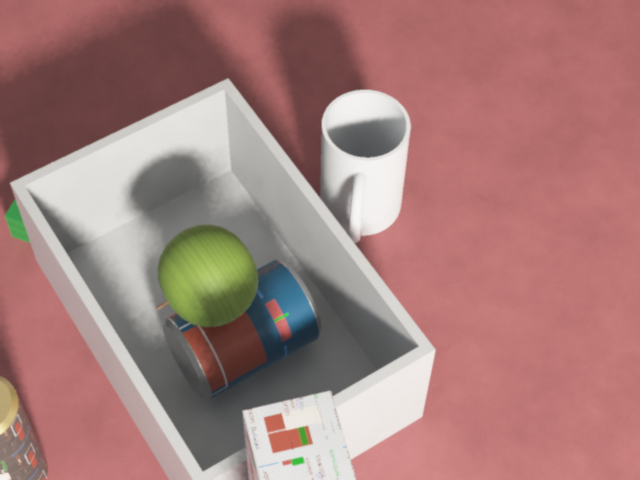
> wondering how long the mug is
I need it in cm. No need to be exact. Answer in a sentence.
The object referred to as the mug is roughly 13 centimeters long.
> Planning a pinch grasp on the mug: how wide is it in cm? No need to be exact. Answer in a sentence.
Edge to edge, the mug spans 7 centimeters.
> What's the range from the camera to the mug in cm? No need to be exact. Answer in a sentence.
Seen from the camera, the mug lies at a depth of 104 centimeters.
